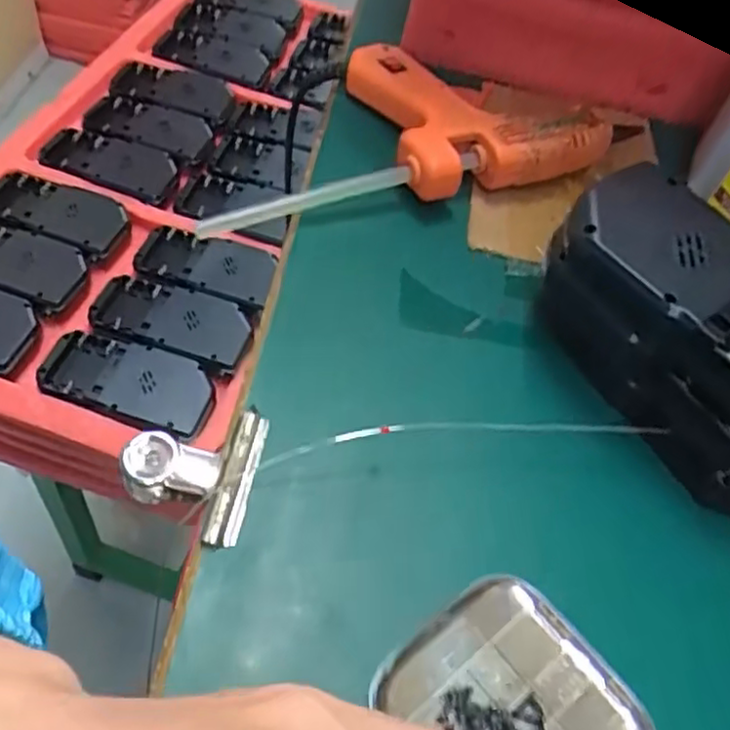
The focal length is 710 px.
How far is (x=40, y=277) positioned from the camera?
514mm

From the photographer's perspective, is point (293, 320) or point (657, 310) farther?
point (293, 320)

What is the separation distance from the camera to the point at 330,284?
1.020 feet

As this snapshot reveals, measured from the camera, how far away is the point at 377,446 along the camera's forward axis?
24.9cm

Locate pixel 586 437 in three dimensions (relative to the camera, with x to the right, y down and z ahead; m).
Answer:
(0.081, 0.027, 0.262)

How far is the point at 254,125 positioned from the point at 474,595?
0.550m

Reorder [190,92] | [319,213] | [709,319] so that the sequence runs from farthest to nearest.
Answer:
1. [190,92]
2. [319,213]
3. [709,319]

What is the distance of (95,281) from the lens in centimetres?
54.4

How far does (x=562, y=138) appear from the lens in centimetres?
34.5

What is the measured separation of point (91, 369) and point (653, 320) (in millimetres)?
376

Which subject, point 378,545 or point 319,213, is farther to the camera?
point 319,213

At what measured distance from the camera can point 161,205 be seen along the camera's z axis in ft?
1.914

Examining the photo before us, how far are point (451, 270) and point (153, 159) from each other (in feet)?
1.291

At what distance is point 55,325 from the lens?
20.12 inches

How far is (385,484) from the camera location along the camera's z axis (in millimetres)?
259

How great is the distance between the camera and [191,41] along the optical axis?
29.61 inches

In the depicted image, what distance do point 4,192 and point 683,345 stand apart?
53.4 centimetres

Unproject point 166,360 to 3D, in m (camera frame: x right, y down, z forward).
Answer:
(-0.137, -0.003, 0.492)

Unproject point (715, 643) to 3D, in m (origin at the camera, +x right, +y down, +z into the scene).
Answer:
(0.130, 0.103, 0.264)

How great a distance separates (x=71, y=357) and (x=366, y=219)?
10.47 inches

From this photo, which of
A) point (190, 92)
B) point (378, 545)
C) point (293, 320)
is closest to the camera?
point (378, 545)

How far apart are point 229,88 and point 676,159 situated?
18.17 inches

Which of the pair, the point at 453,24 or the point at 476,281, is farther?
the point at 453,24
